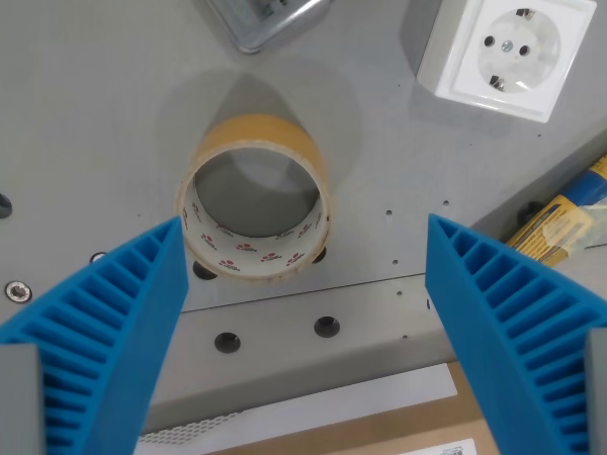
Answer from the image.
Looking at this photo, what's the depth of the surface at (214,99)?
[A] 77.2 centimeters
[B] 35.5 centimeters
B
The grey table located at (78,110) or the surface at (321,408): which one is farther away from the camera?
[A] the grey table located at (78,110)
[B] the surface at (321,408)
B
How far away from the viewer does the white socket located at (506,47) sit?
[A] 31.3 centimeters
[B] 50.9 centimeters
A
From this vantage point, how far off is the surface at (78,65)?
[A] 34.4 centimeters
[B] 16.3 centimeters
A
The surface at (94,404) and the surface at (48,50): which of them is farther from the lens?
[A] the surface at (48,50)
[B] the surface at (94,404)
A
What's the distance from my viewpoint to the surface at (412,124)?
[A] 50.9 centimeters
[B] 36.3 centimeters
B
